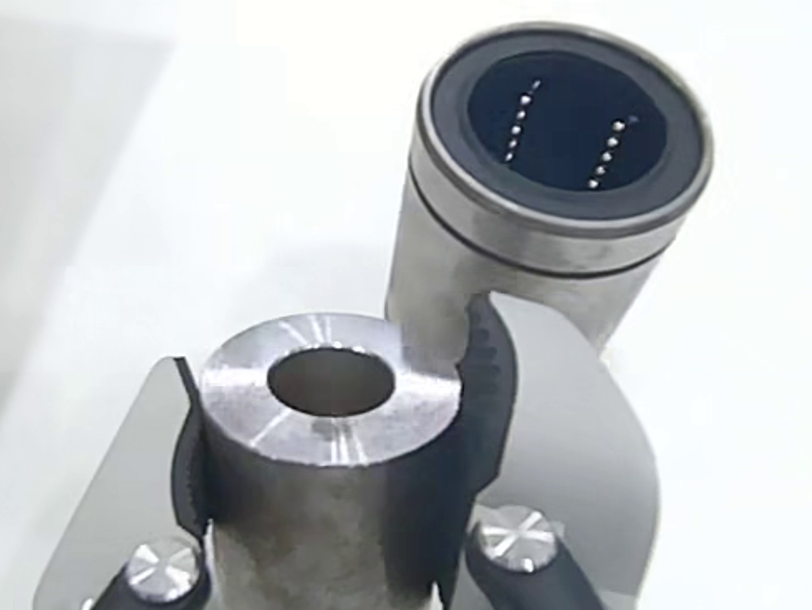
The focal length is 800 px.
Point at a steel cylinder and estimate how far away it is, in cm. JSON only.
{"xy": [307, 566], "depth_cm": 11.0}
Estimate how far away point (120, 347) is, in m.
0.19
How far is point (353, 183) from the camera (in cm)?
21.7
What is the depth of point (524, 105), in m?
0.15
